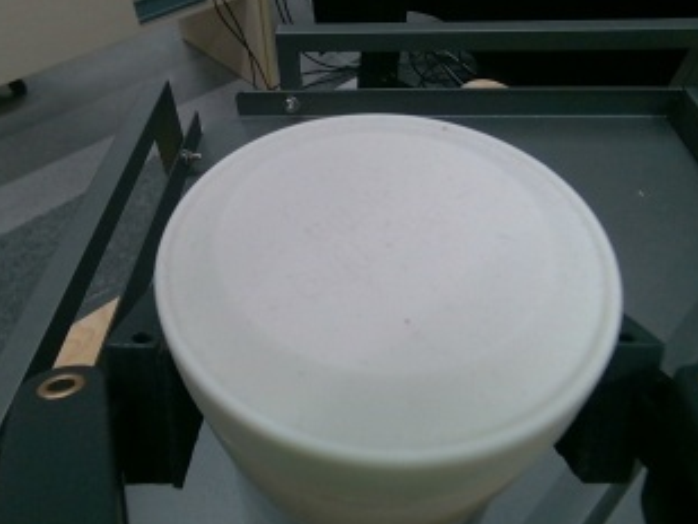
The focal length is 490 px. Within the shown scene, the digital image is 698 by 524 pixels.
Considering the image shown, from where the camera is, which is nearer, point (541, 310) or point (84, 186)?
point (541, 310)

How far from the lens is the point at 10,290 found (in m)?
1.110

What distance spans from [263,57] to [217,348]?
1781 mm

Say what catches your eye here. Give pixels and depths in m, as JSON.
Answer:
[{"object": "white lid", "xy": [389, 294], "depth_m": 0.063}]

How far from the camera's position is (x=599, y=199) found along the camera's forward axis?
0.895 ft

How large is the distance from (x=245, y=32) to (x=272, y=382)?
1773mm

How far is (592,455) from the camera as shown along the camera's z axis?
8.1cm

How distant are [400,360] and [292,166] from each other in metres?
0.036

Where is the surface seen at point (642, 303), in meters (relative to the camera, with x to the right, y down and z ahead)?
(0.131, 0.019, 0.231)

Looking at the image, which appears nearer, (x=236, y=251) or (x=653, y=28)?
(x=236, y=251)

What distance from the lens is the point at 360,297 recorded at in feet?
0.206

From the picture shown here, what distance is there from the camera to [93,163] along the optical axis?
1441 mm

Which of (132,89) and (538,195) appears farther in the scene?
(132,89)

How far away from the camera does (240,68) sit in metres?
1.811

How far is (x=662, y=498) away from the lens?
0.233 ft

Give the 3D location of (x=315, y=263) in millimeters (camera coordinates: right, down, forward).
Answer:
(-5, 0, 66)

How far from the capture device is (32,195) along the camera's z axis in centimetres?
134.1

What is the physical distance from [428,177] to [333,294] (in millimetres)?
26
